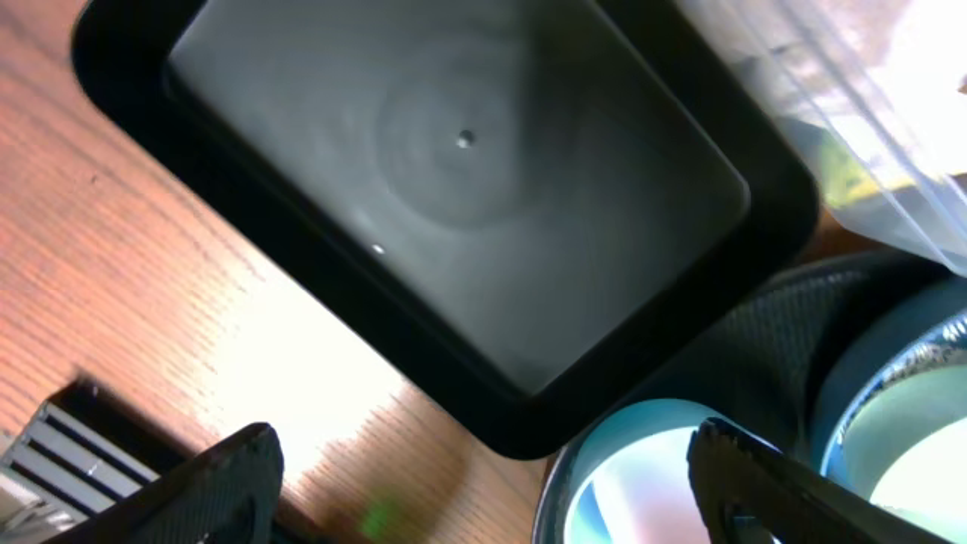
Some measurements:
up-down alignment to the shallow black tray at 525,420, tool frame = down by 115 mm
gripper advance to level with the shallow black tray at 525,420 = 131 mm
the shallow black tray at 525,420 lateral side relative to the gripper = right
